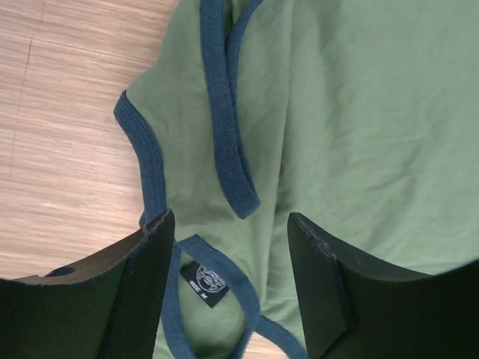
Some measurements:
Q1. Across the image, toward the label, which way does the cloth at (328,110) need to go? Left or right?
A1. left

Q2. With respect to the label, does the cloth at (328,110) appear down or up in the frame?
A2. up

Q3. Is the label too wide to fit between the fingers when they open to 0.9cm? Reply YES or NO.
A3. YES.

